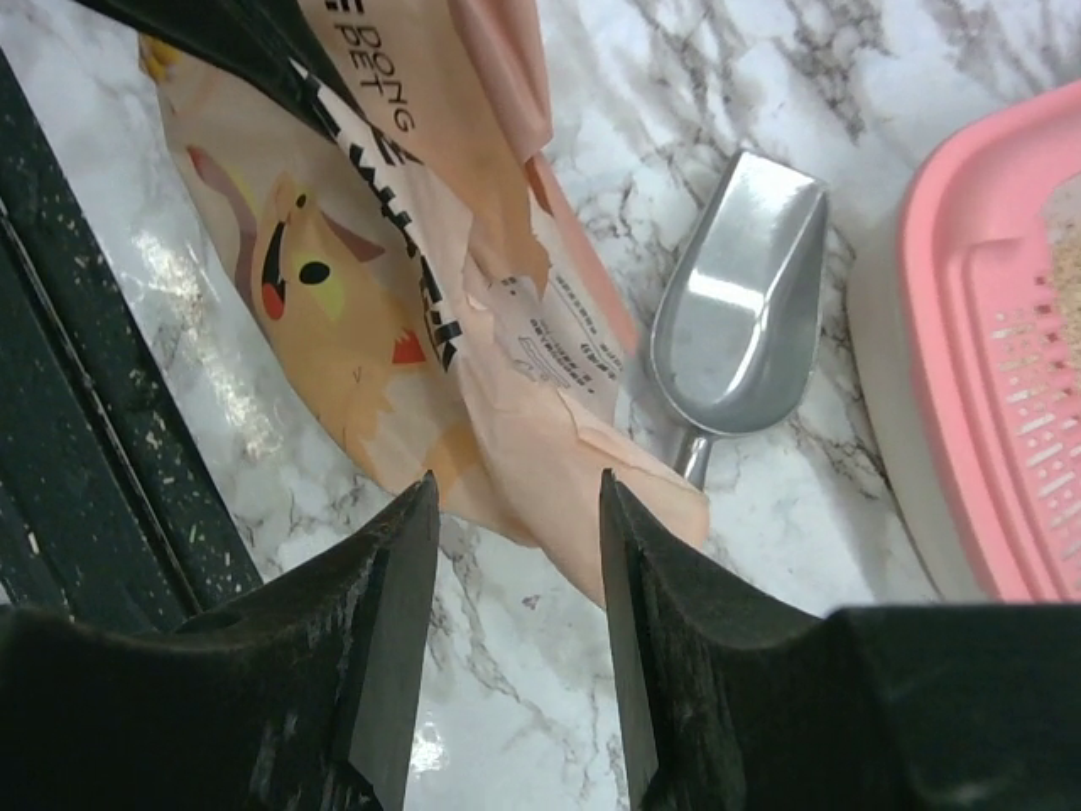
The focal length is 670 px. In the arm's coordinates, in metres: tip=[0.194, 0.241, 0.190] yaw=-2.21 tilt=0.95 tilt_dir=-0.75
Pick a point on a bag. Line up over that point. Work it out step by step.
Bag: at (429, 294)
Where the gripper would land: (504, 489)
Gap right in the picture ≈ -0.020 m
Gap up in the picture ≈ 0.047 m
Picture right, in the arm's axes = (cos(yaw), sin(yaw)) = (cos(-2.21), sin(-2.21)) = (-0.597, -0.803)
Picture up, in the arm's axes = (-sin(yaw), cos(yaw)) = (0.803, -0.597)
Move = gap right · picture right + gap up · picture up = -0.020 · (-0.597, -0.803) + 0.047 · (0.803, -0.597) = (0.050, -0.012) m
New position = tip + move = (0.194, 0.241) + (0.050, -0.012) = (0.244, 0.229) m
Distance to move = √(0.050² + (-0.012)²) = 0.051 m
Lined up to begin with (within 0.02 m)? 0.051 ≥ 0.02, so no
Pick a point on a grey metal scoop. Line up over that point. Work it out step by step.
Grey metal scoop: at (733, 338)
Where the gripper would land: (504, 489)
Gap right in the picture ≈ 0.134 m
Gap up in the picture ≈ 0.068 m
Picture right, in the arm's axes = (cos(yaw), sin(yaw)) = (cos(-2.21), sin(-2.21)) = (-0.597, -0.803)
Picture up, in the arm's axes = (-sin(yaw), cos(yaw)) = (0.803, -0.597)
Move = gap right · picture right + gap up · picture up = 0.134 · (-0.597, -0.803) + 0.068 · (0.803, -0.597) = (-0.025, -0.148) m
New position = tip + move = (0.194, 0.241) + (-0.025, -0.148) = (0.169, 0.093) m
Distance to move = √((-0.025)² + (-0.148)²) = 0.150 m
Lined up to begin with (within 0.02 m)? 0.150 ≥ 0.02, so no
